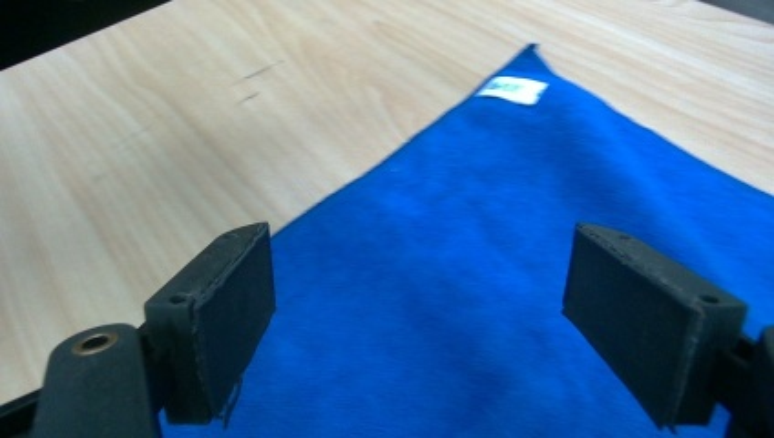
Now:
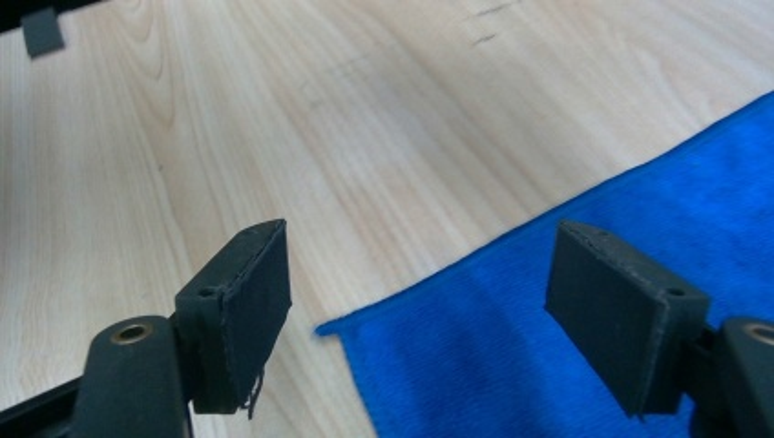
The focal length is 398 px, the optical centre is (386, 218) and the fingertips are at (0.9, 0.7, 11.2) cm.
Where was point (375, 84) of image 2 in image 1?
[152, 151]
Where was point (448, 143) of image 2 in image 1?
[209, 190]
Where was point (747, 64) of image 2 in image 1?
[443, 86]
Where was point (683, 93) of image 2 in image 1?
[397, 116]
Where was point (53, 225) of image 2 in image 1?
out of view
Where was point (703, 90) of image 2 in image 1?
[412, 111]
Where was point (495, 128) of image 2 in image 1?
[249, 170]
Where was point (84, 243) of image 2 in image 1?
out of view
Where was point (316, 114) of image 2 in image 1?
[98, 185]
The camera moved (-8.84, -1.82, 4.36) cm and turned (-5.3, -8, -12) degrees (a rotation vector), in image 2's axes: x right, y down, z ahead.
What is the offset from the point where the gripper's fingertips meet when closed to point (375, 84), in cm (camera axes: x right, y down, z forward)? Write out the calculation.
Same point in image 1: (152, 151)
Lens distortion: small
Corrected for the turn = (152, 151) rotated by (5.3, 8, 12) degrees = (238, 78)
Disparity in x = 238 - 375 = -137 px
Pixels from centre = 238 - 386 = -148 px
Depth = (focal length * move right - pixels from centre * move ahead) / disparity = (398 * (-8.84) - (-148) * 4.36) / (-137) = (-3518.32 - (-645.28)) / (-137) = -2873.04 / (-137) = 21.0 cm
Right of the camera = (x - centre x) * depth / focal length = (375 - 386) * 21.0 / 398 = -0.6 cm
Down from the camera = (y - centre y) * depth / focal length = (84 - 218) * 21.0 / 398 = -7.1 cm
From the fingertips = (right, down, depth) - fingertips = (-0.6, -7.1, 21.0) - (0.9, 0.7, 11.2) = (-1.5, -7.8, 9.8) cm
Would closing now pinch that exact spot? no
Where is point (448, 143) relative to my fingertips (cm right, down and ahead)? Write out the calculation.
Same point in image 1: (209, 190)
Lens distortion: small
Corrected for the turn = (209, 190) rotated by (5.3, 8, 12) degrees = (283, 126)
Disparity in x = 283 - 448 = -165 px
Pixels from centre = 283 - 386 = -103 px
Depth = (focal length * move right - pixels from centre * move ahead) / disparity = (398 * (-8.84) - (-103) * 4.36) / (-165) = (-3518.32 - (-449.08)) / (-165) = -3069.24 / (-165) = 18.6 cm
Right of the camera = (x - centre x) * depth / focal length = (448 - 386) * 18.6 / 398 = 2.9 cm
Down from the camera = (y - centre y) * depth / focal length = (143 - 218) * 18.6 / 398 = -3.5 cm
From the fingertips = (right, down, depth) - fingertips = (2.9, -3.5, 18.6) - (0.9, 0.7, 11.2) = (2.0, -4.2, 7.4) cm
Would closing now pinch that exact spot? no
